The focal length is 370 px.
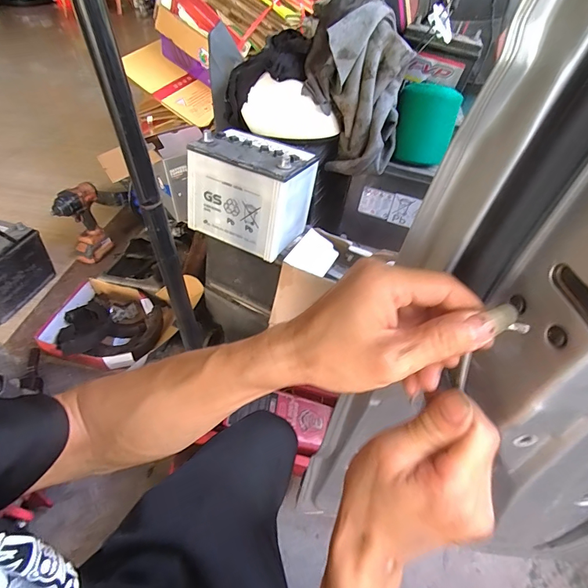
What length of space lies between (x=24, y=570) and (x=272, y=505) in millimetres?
389

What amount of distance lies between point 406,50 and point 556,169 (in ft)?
2.13

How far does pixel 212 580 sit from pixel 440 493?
44.8 cm

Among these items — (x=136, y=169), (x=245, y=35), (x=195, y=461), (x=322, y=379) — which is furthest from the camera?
(x=245, y=35)

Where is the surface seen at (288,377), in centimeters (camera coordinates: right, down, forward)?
(-0.5, 5.3, 25.6)

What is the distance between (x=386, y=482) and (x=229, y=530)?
16.06 inches

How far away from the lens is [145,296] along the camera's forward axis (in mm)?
1098

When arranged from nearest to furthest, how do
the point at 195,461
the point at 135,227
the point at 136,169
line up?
1. the point at 136,169
2. the point at 195,461
3. the point at 135,227

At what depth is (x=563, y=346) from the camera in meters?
0.22

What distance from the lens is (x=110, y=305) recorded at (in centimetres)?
110.9

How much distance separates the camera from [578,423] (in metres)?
0.25

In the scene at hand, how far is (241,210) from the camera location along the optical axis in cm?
73.1

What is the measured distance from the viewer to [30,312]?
3.631ft

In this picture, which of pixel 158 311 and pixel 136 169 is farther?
pixel 158 311

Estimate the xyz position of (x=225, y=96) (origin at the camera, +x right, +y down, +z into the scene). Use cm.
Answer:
(-15.5, -44.3, 78.4)

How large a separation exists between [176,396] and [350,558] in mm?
159

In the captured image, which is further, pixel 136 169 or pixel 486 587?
pixel 486 587

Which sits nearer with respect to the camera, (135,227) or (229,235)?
(229,235)

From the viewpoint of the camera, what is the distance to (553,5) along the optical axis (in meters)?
0.17

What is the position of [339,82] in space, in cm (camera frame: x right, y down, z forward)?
(9.1, -42.7, 71.5)

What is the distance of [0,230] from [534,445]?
1.27 m

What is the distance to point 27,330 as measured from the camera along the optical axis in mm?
1052

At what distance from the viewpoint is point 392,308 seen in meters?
0.23
